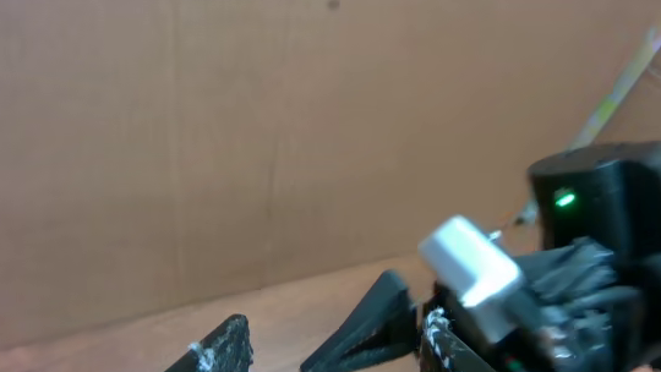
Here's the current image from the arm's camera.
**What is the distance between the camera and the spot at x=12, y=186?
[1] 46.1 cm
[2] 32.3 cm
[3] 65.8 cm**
[1] 46.1 cm

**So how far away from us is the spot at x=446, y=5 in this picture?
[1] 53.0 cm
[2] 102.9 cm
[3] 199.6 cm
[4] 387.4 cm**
[1] 53.0 cm

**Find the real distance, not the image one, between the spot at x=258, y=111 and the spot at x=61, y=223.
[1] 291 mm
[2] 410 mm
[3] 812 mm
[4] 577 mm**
[1] 291 mm

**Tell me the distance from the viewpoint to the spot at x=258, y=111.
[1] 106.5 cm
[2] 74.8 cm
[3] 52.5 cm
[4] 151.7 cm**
[3] 52.5 cm

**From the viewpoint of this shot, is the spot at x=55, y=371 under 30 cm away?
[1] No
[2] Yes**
[1] No

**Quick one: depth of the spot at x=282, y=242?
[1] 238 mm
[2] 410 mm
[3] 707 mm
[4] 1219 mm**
[3] 707 mm

